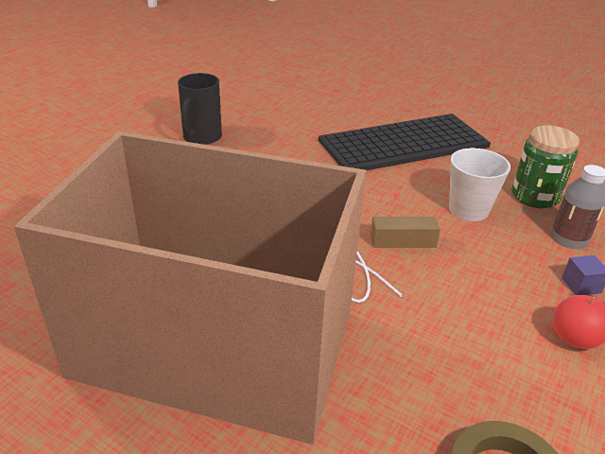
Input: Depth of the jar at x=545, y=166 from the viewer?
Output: About 0.940m
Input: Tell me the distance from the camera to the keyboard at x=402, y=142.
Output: About 1.123m
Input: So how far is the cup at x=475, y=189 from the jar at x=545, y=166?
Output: About 0.127m
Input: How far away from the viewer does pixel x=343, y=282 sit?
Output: About 0.625m
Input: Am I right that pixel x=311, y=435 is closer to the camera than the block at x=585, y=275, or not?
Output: Yes
